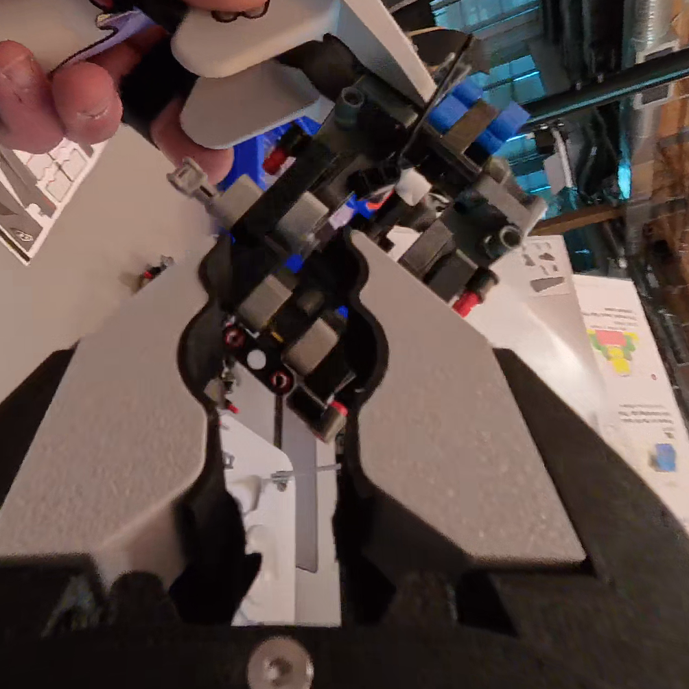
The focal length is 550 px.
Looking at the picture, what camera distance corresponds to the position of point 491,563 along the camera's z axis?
6.8cm

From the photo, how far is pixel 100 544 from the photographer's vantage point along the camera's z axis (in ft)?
0.208

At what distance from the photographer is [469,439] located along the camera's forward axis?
0.267ft

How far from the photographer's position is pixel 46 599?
5.8cm

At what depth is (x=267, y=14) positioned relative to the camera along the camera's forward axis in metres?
0.153

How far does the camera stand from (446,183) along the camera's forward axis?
167 mm

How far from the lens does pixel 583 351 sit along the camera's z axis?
51.2 centimetres
